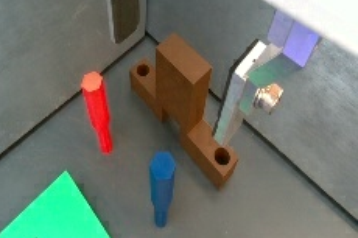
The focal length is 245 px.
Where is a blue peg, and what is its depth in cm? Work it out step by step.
Position in the image: (162, 187)
Edges: (151, 188), (173, 188)
Apparent span = 173 - 151 = 22 px
Physical span ~ 2.0 cm
Distance = focal length * physical span / apparent span = 245 * 2.0 / 22 = 22.3 cm
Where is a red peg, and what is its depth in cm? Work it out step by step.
Position in the image: (97, 109)
Edges: (90, 72), (106, 152)
Apparent span = sqrt((106 - 90)**2 + (152 - 72)**2) = 82 px
Physical span ~ 9.6 cm
Distance = focal length * physical span / apparent span = 245 * 9.6 / 82 = 28.7 cm
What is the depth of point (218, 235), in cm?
28.3
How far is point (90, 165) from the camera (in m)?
0.324
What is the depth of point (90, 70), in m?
0.383
